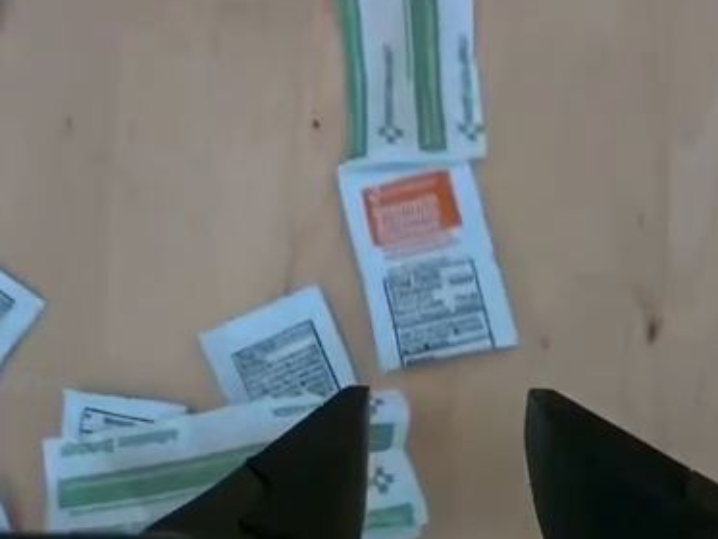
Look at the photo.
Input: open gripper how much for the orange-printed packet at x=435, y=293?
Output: approximately 1.2 inches
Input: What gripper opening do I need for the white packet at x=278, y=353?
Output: approximately 1.2 inches
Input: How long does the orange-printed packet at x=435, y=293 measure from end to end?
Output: approximately 1.8 inches
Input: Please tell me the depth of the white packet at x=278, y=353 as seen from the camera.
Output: approximately 5.9 inches
